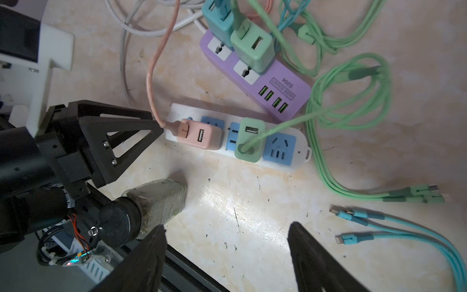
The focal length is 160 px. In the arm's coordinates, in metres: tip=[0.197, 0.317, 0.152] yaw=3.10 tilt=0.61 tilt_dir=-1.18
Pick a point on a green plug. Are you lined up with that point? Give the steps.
Green plug: pixel (252, 126)
Spot straight below the gripper: (253, 185)
Error right in the picture ≈ 0.008 m
Error up in the picture ≈ 0.067 m
Picture right, in the arm's axes = (cos(yaw), sin(yaw)) = (cos(3.10), sin(3.10)) = (-0.999, 0.042)
Picture up, in the arm's axes = (-sin(yaw), cos(yaw)) = (-0.042, -0.999)
Move = error right × picture right + error up × picture up = 0.008 × (-0.999, 0.042) + 0.067 × (-0.042, -0.999) = (-0.011, -0.067) m
Goal = tip + move = (0.197, 0.317) + (-0.011, -0.067) = (0.186, 0.250) m
Distance to move = √((-0.011)² + (-0.067)²) = 0.068 m
Lined up (within 0.02 m)? 0.068 ≥ 0.02, so no
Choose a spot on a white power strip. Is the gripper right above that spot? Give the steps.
White power strip: pixel (180, 112)
Spot straight below the gripper: (253, 185)
Error right in the picture ≈ -0.096 m
Error up in the picture ≈ 0.097 m
Picture right, in the arm's axes = (cos(yaw), sin(yaw)) = (cos(3.10), sin(3.10)) = (-0.999, 0.042)
Picture up, in the arm's axes = (-sin(yaw), cos(yaw)) = (-0.042, -0.999)
Move = error right × picture right + error up × picture up = -0.096 × (-0.999, 0.042) + 0.097 × (-0.042, -0.999) = (0.092, -0.101) m
Goal = tip + move = (0.197, 0.317) + (0.092, -0.101) = (0.289, 0.216) m
Distance to move = √(0.092² + (-0.101)²) = 0.137 m
Lined up (within 0.02 m)? 0.137 ≥ 0.02, so no
